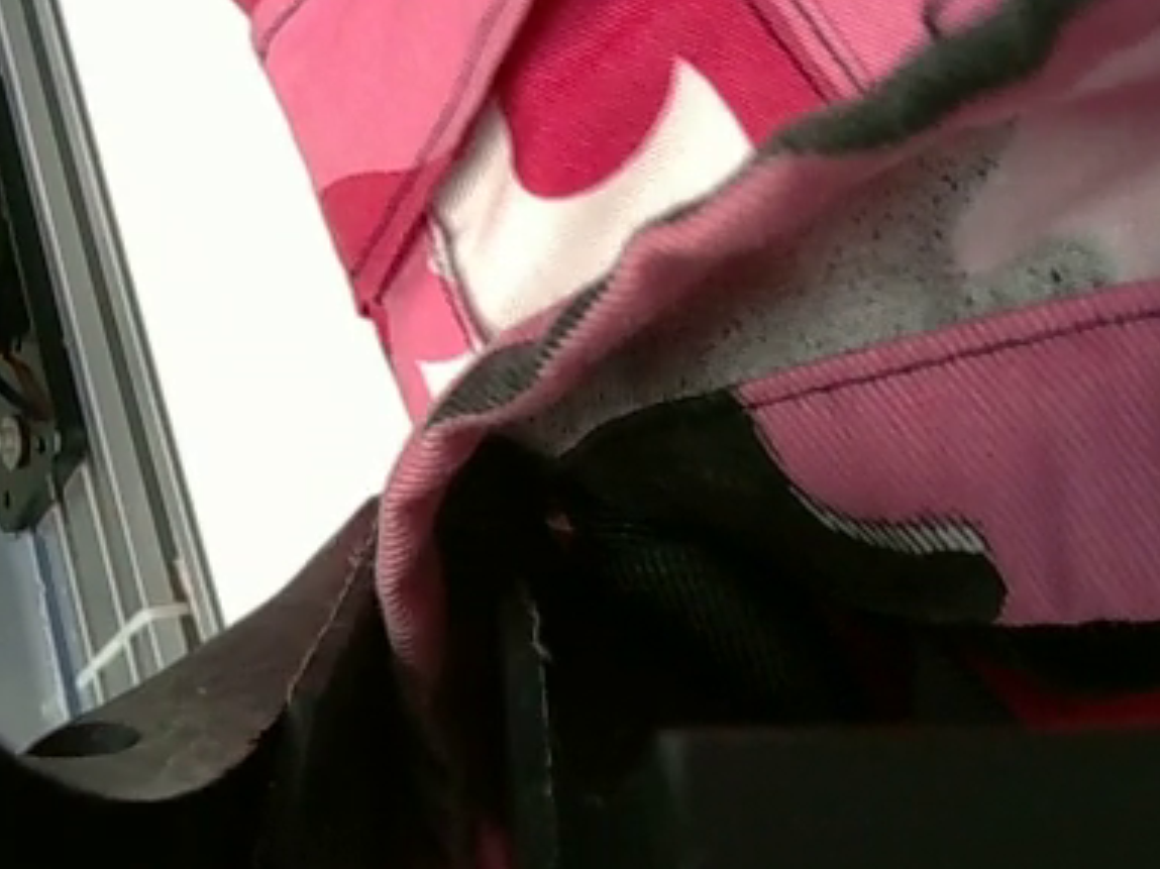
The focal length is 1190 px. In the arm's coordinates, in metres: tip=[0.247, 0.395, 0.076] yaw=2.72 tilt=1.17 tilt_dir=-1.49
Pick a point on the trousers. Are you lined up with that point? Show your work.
Trousers: at (743, 16)
Where the gripper would land if lowered straight down: (563, 523)
Offset right in the picture ≈ 0.018 m
Offset up in the picture ≈ 0.070 m
Picture right, in the arm's axes = (cos(yaw), sin(yaw)) = (cos(2.72), sin(2.72)) = (-0.912, 0.409)
Picture up, in the arm's axes = (-sin(yaw), cos(yaw)) = (-0.409, -0.912)
Move = offset right × picture right + offset up × picture up = 0.018 × (-0.912, 0.409) + 0.070 × (-0.409, -0.912) = (-0.045, -0.056) m
New position = tip + move = (0.247, 0.395) + (-0.045, -0.056) = (0.202, 0.339) m
Distance to move = √((-0.045)² + (-0.056)²) = 0.072 m
Lined up (within 0.02 m)? 0.072 ≥ 0.02, so no
